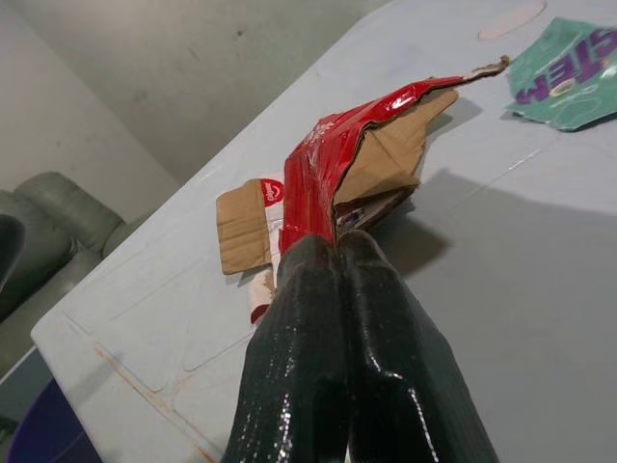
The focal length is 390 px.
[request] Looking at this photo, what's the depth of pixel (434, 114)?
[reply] The estimated depth of pixel (434, 114) from the camera is 22.8 centimeters.
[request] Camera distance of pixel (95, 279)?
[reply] The estimated depth of pixel (95, 279) from the camera is 41.7 centimeters.
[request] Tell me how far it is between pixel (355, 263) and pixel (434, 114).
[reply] The direct distance between pixel (355, 263) and pixel (434, 114) works out to 17.8 centimeters.
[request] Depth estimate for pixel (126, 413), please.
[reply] Seen from the camera, pixel (126, 413) lies at a depth of 20.1 centimeters.
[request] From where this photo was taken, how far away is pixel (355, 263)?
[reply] The estimated depth of pixel (355, 263) from the camera is 7.9 centimeters.
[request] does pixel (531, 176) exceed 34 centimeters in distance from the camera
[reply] no
